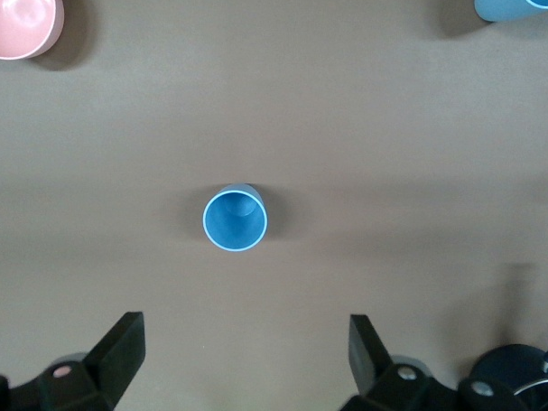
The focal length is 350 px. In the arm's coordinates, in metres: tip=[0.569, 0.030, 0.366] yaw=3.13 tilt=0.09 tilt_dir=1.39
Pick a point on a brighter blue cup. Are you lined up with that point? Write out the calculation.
Brighter blue cup: at (236, 214)
Spot straight below the gripper: (267, 185)
Gap right in the image: about -0.048 m
Gap up in the image: about -0.043 m
Image right, in the arm's axes = (cos(yaw), sin(yaw)) = (cos(3.13), sin(3.13)) = (-1.000, 0.012)
Image up, in the arm's axes = (-sin(yaw), cos(yaw)) = (-0.012, -1.000)
Move = gap right * image right + gap up * image up = -0.048 * (-1.000, 0.012) + (-0.043) * (-0.012, -1.000) = (0.049, 0.042) m
Goal = tip + move = (0.569, 0.030) + (0.049, 0.042) = (0.618, 0.072) m
Distance to move = sqrt(0.049^2 + 0.042^2) = 0.065 m
Lined up (within 0.02 m)? 0.065 >= 0.02, so no
